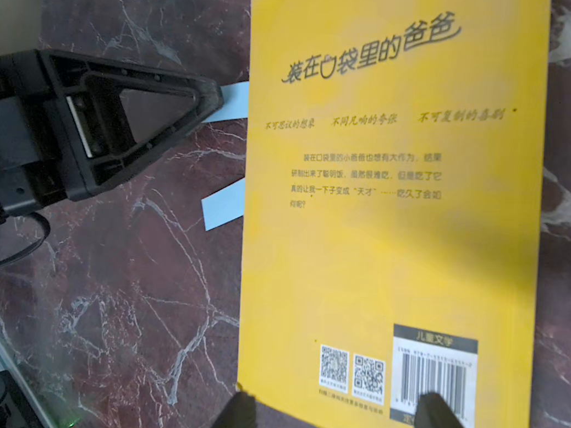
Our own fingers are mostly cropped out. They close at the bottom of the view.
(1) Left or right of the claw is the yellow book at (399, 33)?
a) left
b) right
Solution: b)
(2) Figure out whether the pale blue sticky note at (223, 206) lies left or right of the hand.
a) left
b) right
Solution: a)
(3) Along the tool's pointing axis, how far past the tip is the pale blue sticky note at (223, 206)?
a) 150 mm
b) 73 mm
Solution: a)
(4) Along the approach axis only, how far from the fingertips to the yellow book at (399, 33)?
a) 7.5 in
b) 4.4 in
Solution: b)
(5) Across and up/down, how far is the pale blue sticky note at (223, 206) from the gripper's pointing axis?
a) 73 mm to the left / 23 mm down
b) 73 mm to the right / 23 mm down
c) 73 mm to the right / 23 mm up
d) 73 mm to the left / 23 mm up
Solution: a)
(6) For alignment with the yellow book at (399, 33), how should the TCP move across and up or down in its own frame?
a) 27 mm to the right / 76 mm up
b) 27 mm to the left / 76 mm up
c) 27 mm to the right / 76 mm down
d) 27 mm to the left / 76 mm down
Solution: a)
